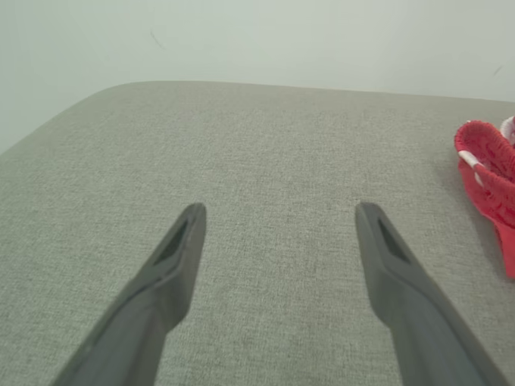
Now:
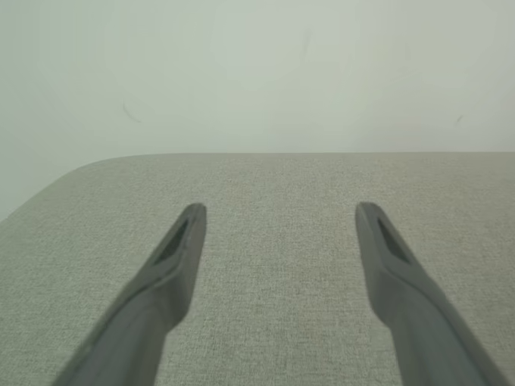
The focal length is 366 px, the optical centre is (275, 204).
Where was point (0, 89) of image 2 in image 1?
[29, 6]
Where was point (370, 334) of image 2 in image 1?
hidden
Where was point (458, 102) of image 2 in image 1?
[502, 53]
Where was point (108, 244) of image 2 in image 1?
[139, 154]
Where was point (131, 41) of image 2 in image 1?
out of view
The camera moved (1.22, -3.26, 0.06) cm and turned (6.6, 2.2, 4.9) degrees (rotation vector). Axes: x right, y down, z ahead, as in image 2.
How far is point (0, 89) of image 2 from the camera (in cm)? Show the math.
In image 1: (29, 6)
Lens distortion: too large to triangulate
Depth by eye ≈ 65.5 cm
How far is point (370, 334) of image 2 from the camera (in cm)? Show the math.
In image 1: hidden, so can't triangulate
Depth by eye ≈ 23.5 cm
